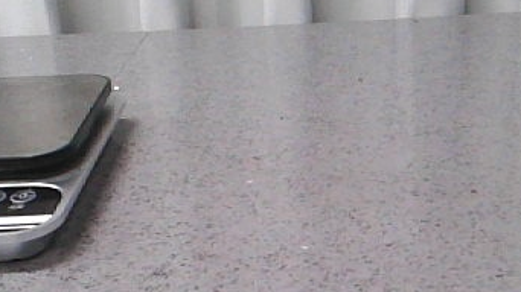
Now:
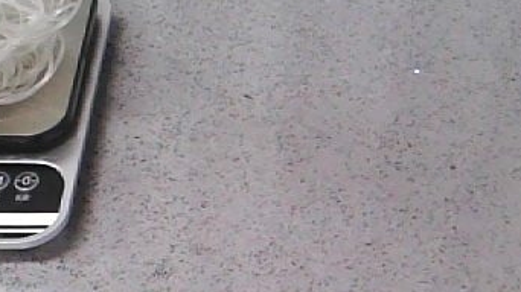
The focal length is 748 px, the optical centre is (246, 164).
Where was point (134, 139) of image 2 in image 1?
[140, 188]
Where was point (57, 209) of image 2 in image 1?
[51, 212]
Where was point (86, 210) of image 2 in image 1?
[83, 235]
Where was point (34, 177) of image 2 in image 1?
[31, 193]
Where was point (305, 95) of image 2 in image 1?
[314, 154]
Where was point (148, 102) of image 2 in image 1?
[156, 165]
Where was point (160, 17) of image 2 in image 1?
[172, 118]
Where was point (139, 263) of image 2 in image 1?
[136, 268]
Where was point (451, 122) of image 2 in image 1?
[467, 164]
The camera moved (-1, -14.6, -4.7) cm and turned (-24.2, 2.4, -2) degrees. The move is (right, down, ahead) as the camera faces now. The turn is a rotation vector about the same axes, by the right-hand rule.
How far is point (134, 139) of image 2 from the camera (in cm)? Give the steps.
Match in image 1: (140, 188)
Lens distortion: small
Corrected for the turn = (140, 188) rotated by (24.2, -2.4, 2) degrees = (102, -150)
Shift in y = -150 − 139 = -289 px
Pixels from centre = -150 − 164 = -314 px
Depth = (focal length × move down − pixels from centre × move ahead) ÷ shift = (748 × (-14.6) − (-314) × (-4.7)) ÷ (-289) = (-10920.8 − 1475.8) ÷ (-289) = -12396.6 ÷ (-289) = 42.9 cm
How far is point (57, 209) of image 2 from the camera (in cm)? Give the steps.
Match in image 1: (51, 212)
Lens distortion: small
Corrected for the turn = (51, 212) rotated by (24.2, -2.4, 2) degrees = (6, -126)
Shift in y = -126 − 209 = -335 px
Pixels from centre = -126 − 164 = -290 px
Depth = (focal length × move down − pixels from centre × move ahead) ÷ shift = (748 × (-14.6) − (-290) × (-4.7)) ÷ (-335) = (-10920.8 − 1363) ÷ (-335) = -12283.8 ÷ (-335) = 36.7 cm
